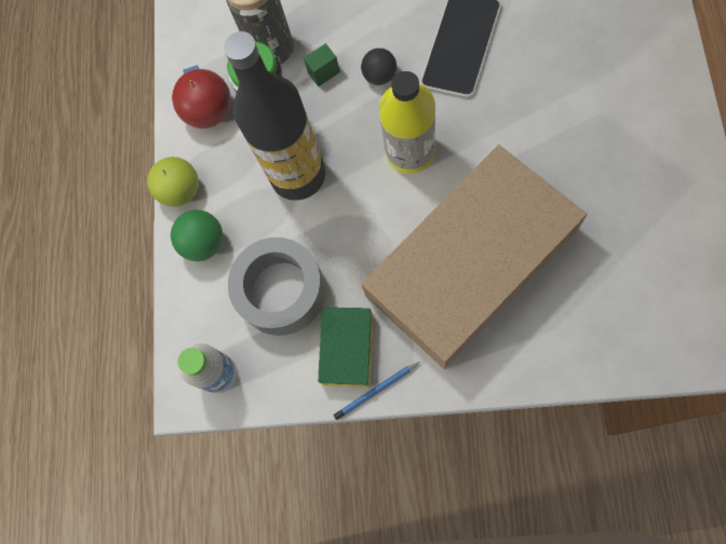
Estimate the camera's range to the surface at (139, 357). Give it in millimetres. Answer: 1807 mm.
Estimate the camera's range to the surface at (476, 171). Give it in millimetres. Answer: 859 mm.
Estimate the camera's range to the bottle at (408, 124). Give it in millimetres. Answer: 814 mm.
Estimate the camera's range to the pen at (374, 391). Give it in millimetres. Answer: 856 mm.
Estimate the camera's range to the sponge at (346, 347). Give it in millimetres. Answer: 853 mm.
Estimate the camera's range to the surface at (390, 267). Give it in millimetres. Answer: 837 mm.
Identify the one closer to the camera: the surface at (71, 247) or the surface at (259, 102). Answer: The surface at (259, 102).
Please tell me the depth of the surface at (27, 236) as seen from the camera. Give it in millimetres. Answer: 1932 mm.
